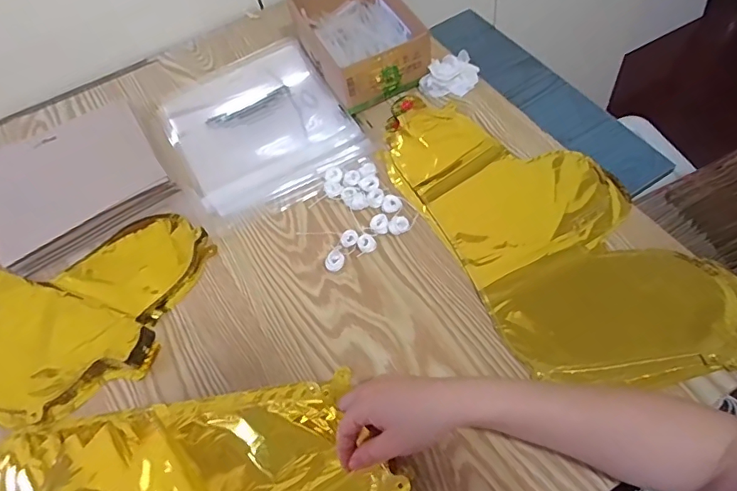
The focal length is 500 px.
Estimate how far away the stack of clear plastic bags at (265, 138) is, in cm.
63.0
